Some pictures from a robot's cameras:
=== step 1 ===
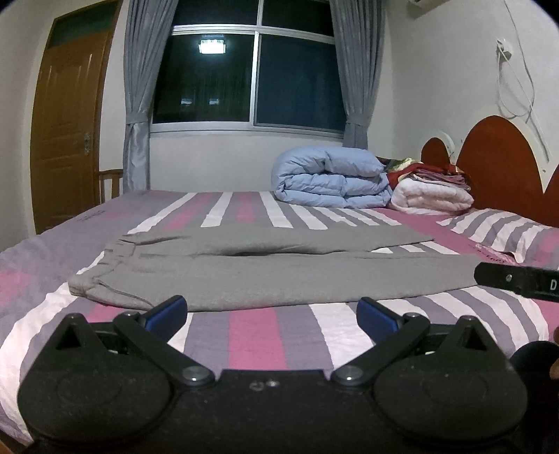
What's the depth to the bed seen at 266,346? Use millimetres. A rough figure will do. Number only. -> 253
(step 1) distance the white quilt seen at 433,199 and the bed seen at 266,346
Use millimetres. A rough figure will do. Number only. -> 1195
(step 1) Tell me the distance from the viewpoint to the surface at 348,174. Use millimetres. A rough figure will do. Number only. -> 1104
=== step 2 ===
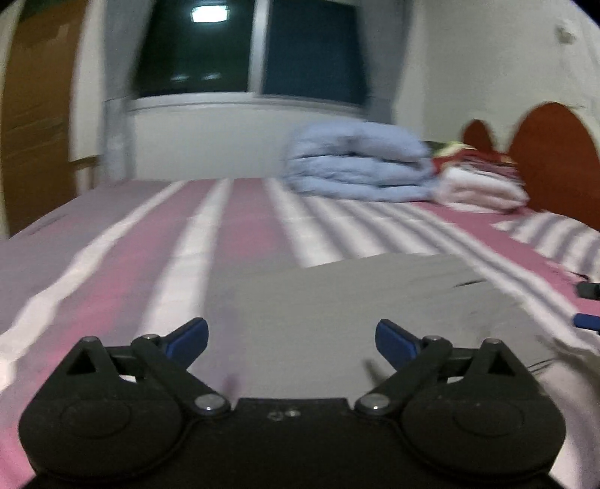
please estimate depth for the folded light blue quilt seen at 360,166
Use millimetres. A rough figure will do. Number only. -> 881
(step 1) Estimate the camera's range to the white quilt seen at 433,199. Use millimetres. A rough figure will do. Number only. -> 1098
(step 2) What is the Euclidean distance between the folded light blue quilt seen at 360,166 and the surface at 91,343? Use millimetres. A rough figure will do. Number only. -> 917
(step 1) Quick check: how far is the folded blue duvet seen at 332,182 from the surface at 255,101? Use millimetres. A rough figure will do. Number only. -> 1169
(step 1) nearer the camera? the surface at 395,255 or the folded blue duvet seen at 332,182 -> surface at 395,255
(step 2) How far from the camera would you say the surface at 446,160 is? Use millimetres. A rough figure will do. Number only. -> 894
